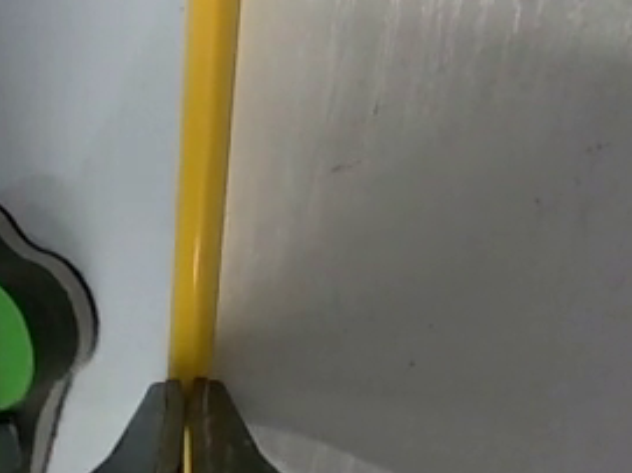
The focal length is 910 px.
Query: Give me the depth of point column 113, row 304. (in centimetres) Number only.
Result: 15.4
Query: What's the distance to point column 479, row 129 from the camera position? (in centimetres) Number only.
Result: 11.3
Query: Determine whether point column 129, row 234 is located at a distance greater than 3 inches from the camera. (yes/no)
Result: Yes
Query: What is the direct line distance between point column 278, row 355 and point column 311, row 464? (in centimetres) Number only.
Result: 1.9
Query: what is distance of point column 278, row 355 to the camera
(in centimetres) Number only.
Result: 13.9
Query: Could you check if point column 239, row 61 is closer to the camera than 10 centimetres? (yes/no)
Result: No
